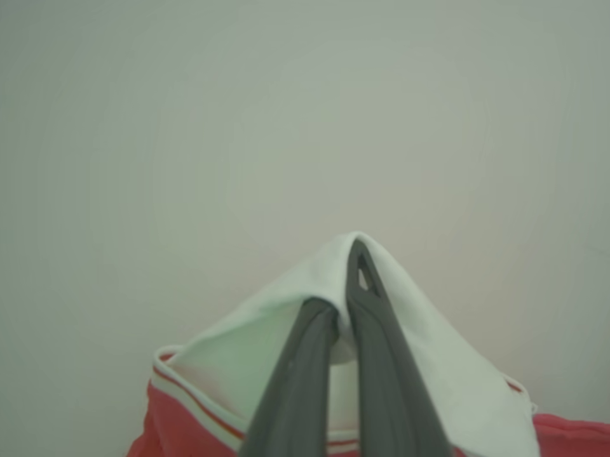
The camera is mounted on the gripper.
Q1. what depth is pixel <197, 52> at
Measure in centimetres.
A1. ~31 centimetres

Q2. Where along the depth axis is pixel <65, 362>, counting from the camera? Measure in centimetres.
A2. ~28 centimetres

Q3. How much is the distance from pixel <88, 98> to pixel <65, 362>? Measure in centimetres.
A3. ~24 centimetres

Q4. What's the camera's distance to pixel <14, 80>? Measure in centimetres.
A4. ~30 centimetres

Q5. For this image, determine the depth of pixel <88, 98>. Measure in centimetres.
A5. ~31 centimetres

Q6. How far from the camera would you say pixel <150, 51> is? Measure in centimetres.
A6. ~31 centimetres

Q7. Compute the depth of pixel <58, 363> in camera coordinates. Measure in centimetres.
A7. ~27 centimetres

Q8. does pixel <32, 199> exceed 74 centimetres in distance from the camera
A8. nope

